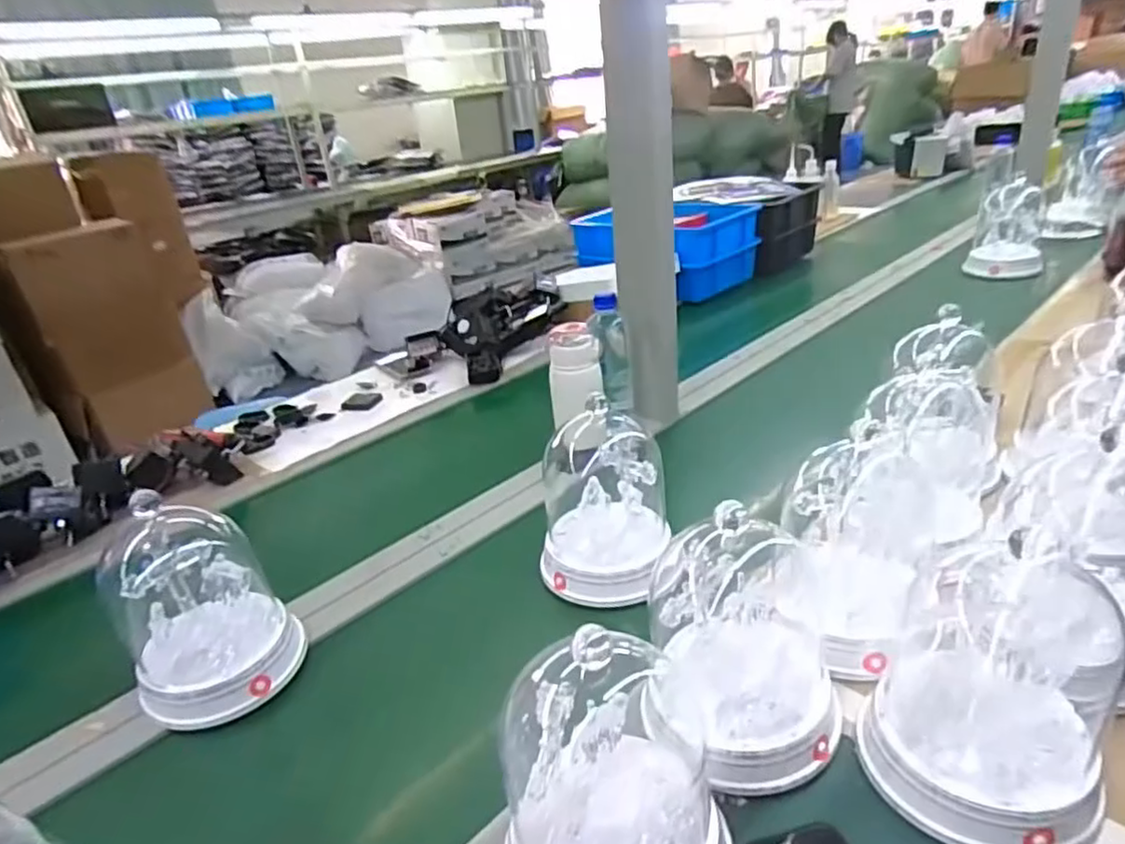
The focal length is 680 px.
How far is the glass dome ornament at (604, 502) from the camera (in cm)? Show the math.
Edges: (603, 397), (596, 608)
True size ≈ 22.5 cm
Size in the image = √((603 - 596)² + (608 - 397)²) = 211 px
Depth = focal length · true size / size in the image = 680 · 22.5 / 211 = 72.5 cm
